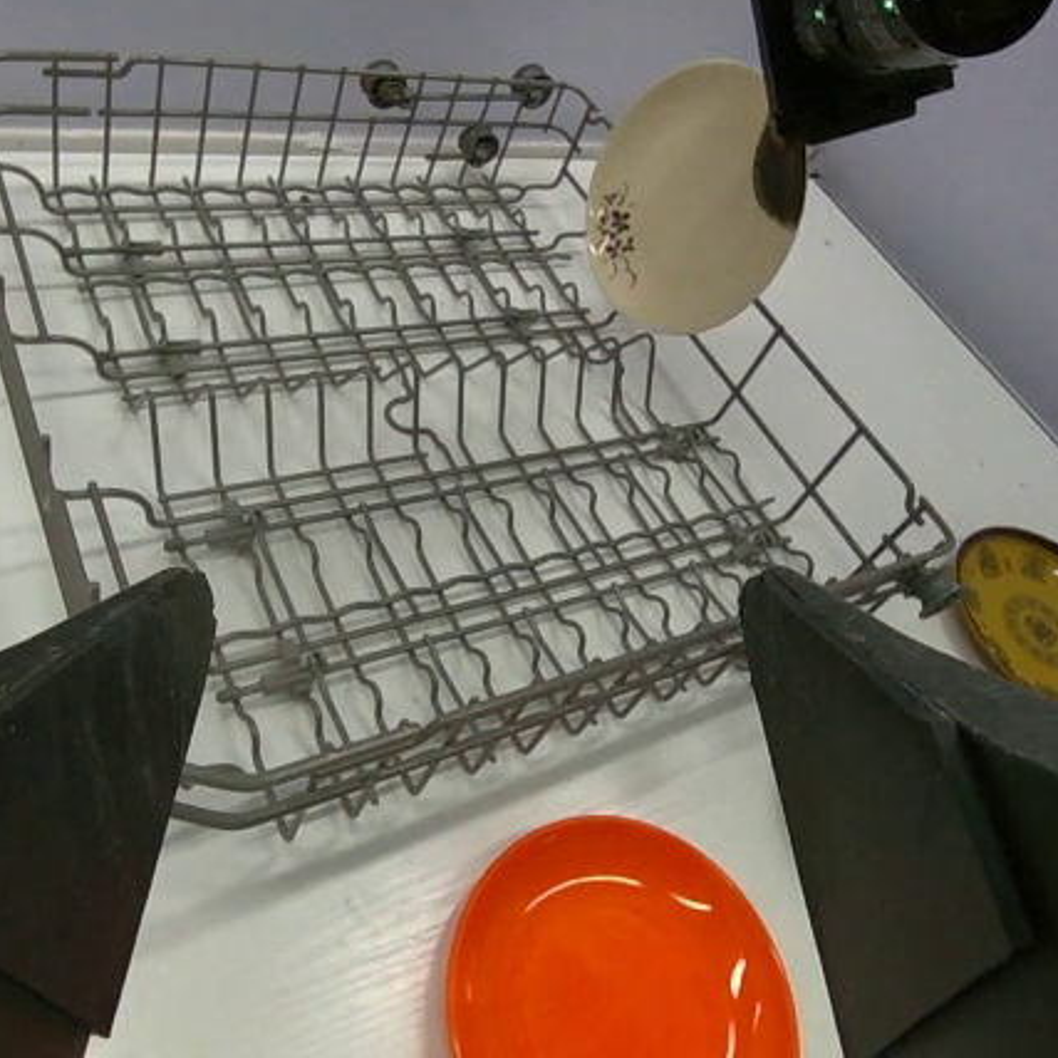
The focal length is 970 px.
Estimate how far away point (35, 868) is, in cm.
9.7
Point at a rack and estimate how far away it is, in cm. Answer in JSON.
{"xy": [318, 370], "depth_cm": 56.8}
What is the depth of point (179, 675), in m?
0.14
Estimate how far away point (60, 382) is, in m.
0.50
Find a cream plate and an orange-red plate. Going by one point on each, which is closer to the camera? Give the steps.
Cream plate: at (687, 241), depth ≈ 54.7 cm
Orange-red plate: at (603, 940), depth ≈ 40.8 cm
Depths: 40.8 < 54.7
Closer: orange-red plate
